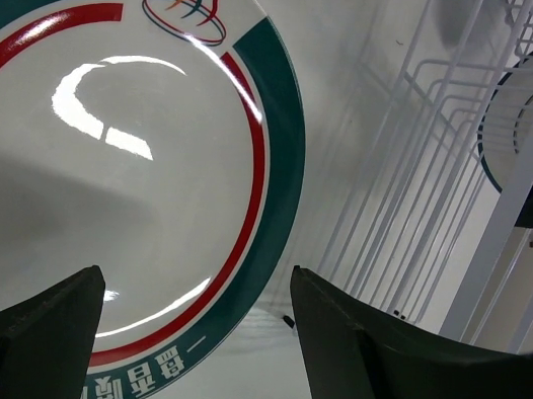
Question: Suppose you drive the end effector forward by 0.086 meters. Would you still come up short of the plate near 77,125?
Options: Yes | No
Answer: No

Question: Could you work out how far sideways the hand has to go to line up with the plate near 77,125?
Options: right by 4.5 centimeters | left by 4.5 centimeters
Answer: left by 4.5 centimeters

